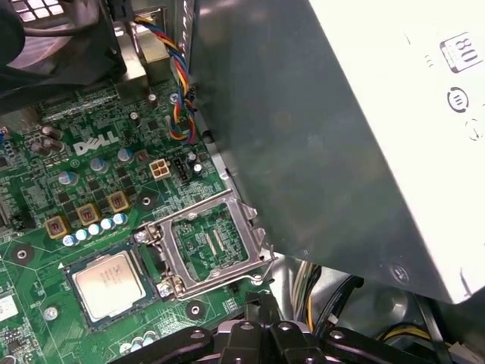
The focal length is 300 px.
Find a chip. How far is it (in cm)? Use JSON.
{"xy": [88, 214], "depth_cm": 17.6}
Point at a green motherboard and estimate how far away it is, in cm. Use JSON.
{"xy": [81, 301], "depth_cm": 17.3}
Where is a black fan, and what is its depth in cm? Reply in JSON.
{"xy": [59, 47], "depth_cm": 13.2}
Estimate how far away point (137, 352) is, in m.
0.088
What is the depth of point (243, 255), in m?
0.201
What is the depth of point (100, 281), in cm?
17.4
